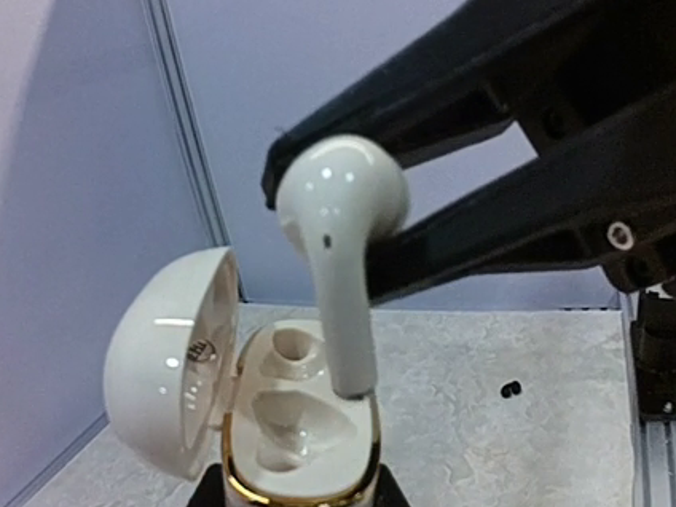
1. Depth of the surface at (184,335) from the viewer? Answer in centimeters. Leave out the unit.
7.7
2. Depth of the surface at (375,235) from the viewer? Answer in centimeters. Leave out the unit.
6.8
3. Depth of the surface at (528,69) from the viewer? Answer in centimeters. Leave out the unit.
9.4
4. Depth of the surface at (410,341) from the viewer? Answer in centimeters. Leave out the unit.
81.5
